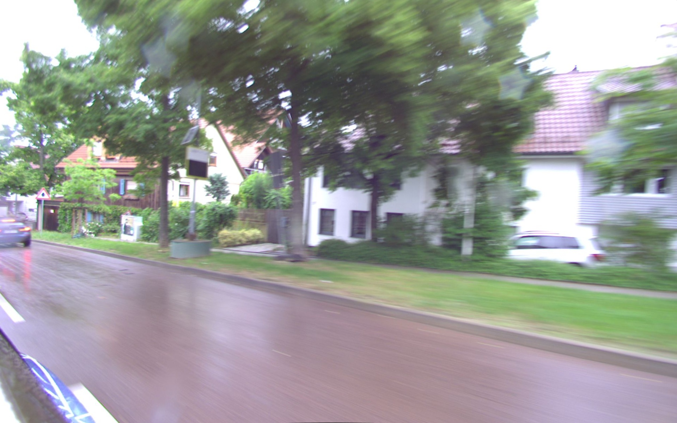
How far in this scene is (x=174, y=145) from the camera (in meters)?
12.7

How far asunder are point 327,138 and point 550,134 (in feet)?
32.2

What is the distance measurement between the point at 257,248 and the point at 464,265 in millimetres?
10912

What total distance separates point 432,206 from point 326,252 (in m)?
4.70

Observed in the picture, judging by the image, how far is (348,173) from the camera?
15.4m

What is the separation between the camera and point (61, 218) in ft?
98.8

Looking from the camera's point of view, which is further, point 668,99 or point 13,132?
point 13,132

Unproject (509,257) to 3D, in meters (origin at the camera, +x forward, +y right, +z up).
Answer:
(12.03, 6.03, -1.58)

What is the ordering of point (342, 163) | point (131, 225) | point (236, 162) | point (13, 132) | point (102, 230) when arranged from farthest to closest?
point (13, 132) > point (236, 162) > point (102, 230) > point (131, 225) > point (342, 163)

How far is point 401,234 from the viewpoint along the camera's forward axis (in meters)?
12.3

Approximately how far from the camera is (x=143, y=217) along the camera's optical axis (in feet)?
82.2

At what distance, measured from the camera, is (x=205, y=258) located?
10144mm

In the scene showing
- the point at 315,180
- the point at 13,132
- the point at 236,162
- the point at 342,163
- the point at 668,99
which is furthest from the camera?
the point at 13,132

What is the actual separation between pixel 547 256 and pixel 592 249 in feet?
4.20

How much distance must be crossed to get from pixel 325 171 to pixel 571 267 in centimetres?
984

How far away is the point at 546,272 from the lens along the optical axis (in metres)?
9.41

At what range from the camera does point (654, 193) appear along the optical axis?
13854mm

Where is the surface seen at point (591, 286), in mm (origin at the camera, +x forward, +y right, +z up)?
(8316, 6100, -1748)

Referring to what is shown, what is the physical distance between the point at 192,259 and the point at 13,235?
13.1 meters

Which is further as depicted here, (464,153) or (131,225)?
(131,225)

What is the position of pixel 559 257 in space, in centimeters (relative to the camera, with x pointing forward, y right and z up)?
(1138, 732, -149)

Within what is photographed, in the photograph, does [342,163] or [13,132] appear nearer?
[342,163]

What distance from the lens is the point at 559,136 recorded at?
14.8 m
